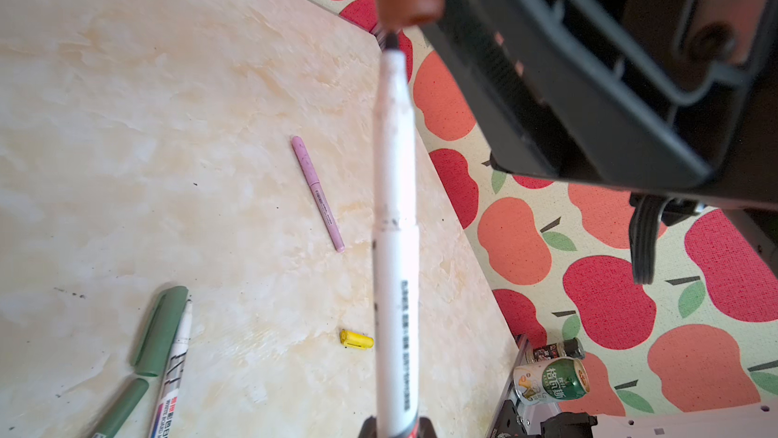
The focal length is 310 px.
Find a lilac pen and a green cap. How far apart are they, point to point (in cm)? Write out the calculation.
Lilac pen: at (317, 194), depth ≈ 37.2 cm
Green cap: at (161, 330), depth ≈ 21.2 cm
Offset across the image ≈ 13.0 cm
Depth offset = 37.2 − 21.2 = 16.0 cm
Straight-line distance = √(offset across the image² + depth offset²) = √(13.0² + 16.0²) = 20.6 cm
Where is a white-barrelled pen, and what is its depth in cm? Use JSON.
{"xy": [396, 269], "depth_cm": 6.8}
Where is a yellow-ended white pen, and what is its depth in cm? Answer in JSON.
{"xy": [161, 416], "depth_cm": 19.8}
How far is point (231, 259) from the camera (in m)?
0.274
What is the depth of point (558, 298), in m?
0.668
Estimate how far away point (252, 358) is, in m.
0.258
